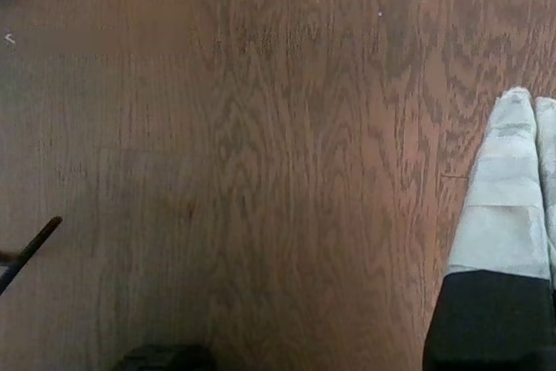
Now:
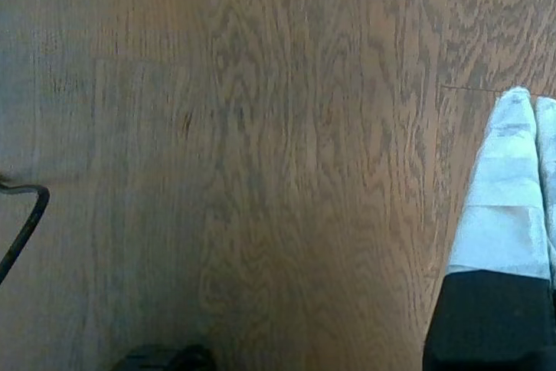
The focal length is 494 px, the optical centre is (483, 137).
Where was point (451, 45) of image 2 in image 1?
[450, 135]
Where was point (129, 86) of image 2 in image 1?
[133, 175]
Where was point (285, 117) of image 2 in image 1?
[286, 205]
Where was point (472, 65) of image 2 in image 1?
[471, 155]
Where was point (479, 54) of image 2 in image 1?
[478, 143]
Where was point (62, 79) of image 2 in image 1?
[66, 168]
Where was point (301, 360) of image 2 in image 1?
out of view
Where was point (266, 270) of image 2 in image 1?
[268, 354]
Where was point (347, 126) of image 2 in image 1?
[347, 214]
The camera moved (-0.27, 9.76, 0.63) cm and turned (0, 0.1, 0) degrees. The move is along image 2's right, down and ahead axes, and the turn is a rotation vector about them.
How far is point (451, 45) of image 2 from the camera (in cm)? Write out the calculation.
In image 1: (450, 135)
Lens distortion: small
With the camera's turn undone = (450, 135) rotated by (0, -0.1, 0) degrees = (449, 135)
Shift in y = 135 − 45 = 90 px
Pixels from centre = 135 − 137 = -2 px
Depth = (focal length × move down − pixels from centre × move ahead) / shift = (494 × 9.76 − (-2) × 0.63) / 90 = (4821.44 − (-1.26)) / 90 = 4822.7 / 90 = 53.6 cm
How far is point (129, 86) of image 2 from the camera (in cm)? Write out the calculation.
In image 1: (133, 175)
Lens distortion: small
With the camera's turn undone = (133, 175) rotated by (0, -0.1, 0) degrees = (132, 175)
Shift in y = 175 − 86 = 89 px
Pixels from centre = 175 − 137 = 38 px
Depth = (focal length × move down − pixels from centre × move ahead) / shift = (494 × 9.76 − 38 × 0.63) / 89 = (4821.44 − 23.94) / 89 = 4797.5 / 89 = 53.9 cm
